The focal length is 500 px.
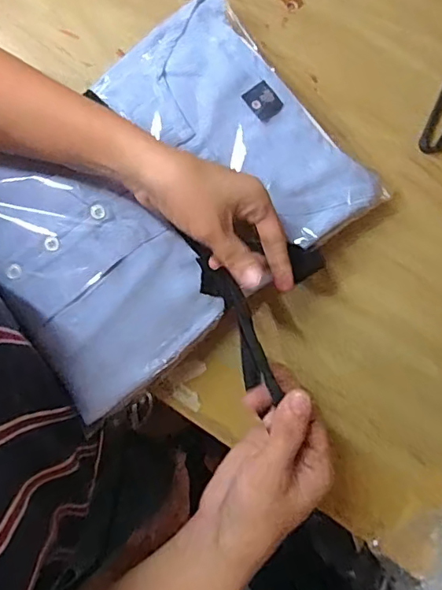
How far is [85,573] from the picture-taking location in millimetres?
393

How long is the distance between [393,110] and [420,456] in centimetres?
27.3

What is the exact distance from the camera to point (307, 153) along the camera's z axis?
373 mm

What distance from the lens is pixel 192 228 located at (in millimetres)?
309

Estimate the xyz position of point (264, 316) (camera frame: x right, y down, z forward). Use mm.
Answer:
(31, 10, 417)

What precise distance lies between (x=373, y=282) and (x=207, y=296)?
0.477 feet

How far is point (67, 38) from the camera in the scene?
1.281 ft

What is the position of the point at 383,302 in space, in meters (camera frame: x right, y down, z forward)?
(0.127, -0.002, 0.431)

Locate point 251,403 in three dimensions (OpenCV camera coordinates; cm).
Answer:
(1.6, 6.2, 33.8)

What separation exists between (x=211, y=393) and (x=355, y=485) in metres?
0.122

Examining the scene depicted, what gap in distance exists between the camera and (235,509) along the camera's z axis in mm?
328

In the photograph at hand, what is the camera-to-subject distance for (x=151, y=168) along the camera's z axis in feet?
0.966

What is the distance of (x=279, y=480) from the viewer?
0.314 metres

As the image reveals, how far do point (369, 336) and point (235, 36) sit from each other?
25.9cm

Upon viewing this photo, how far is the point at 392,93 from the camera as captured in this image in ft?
1.391

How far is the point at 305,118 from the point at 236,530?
27.7cm

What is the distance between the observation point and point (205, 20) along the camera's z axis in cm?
36.0
